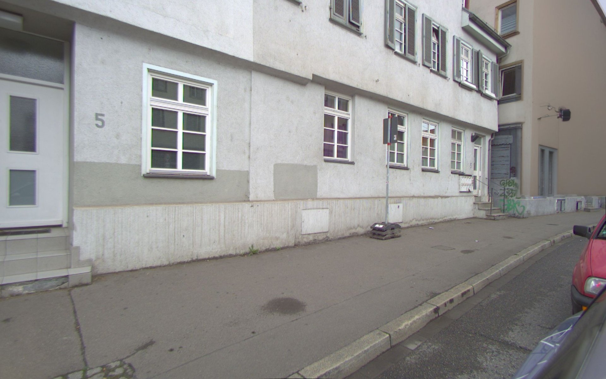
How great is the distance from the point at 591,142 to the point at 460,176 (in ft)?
34.2

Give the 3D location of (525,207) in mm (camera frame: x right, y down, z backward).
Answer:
(9577, 893, -13229)

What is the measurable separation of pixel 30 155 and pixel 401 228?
7546 mm

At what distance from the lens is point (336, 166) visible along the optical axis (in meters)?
7.56

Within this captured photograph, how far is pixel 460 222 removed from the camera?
10.8 meters

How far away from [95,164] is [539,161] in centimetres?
1663

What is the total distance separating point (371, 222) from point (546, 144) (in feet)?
37.0

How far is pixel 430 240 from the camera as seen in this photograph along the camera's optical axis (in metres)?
7.50

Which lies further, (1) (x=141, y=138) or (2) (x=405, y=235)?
(2) (x=405, y=235)

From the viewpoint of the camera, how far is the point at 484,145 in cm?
1359

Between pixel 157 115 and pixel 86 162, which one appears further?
pixel 157 115

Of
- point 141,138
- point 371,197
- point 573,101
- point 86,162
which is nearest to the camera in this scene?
point 86,162

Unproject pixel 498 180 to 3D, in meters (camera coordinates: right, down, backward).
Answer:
(9.03, -0.23, -14.21)

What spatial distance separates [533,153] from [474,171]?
307 centimetres

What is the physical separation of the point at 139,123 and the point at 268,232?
114 inches

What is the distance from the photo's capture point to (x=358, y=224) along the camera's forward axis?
7.96 meters

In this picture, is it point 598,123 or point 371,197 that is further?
point 598,123

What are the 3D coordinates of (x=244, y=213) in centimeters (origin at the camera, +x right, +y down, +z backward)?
(-102, 49, -581)

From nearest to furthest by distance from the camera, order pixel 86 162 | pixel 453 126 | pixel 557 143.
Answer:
pixel 86 162, pixel 453 126, pixel 557 143

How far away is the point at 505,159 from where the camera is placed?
1404cm

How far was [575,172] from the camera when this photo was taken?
15.9 m

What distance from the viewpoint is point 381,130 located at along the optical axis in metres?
8.68

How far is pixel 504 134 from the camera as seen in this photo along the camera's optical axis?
13962 millimetres
